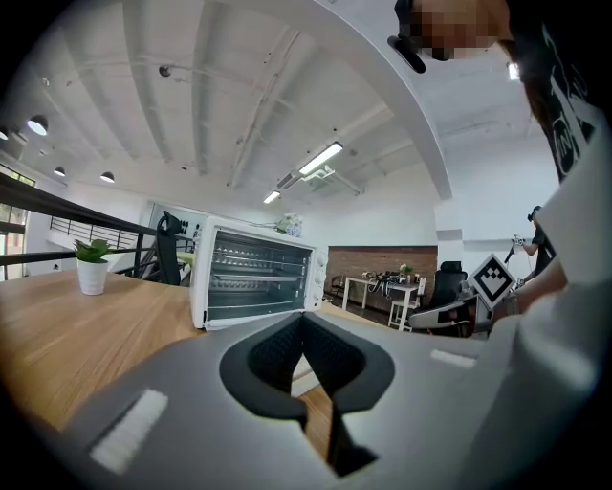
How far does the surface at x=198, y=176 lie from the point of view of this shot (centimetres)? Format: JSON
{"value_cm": 466.5}
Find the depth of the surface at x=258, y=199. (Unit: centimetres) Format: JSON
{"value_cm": 582.3}
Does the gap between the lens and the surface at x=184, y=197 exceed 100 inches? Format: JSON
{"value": true}
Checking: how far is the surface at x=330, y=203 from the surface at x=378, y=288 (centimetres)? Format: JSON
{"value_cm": 318.5}
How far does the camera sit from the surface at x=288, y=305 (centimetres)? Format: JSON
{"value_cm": 47.1}
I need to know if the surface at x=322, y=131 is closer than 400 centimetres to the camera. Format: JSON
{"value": true}
